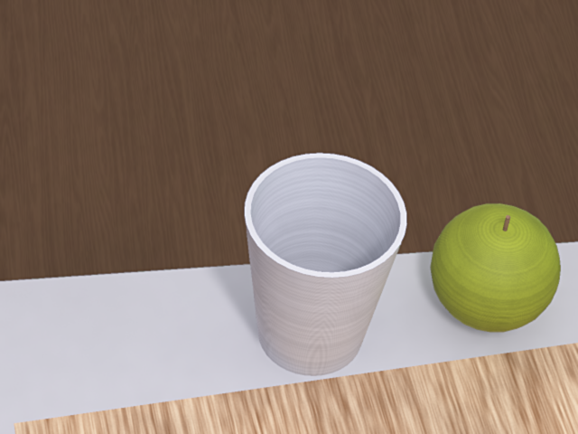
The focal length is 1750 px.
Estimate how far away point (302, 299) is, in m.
0.865
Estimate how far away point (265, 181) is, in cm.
88.5
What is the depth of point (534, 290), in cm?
91.6
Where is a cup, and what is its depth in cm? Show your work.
Position in the image: (320, 235)
Edges: (318, 153), (342, 367)
Span in pixels = √((342 − 318)² + (367 − 153)²) = 215 px
Real span ≈ 11.7 cm
Distance = focal length × real span / span in pixels = 1750 × 11.7 / 215 = 95.2 cm
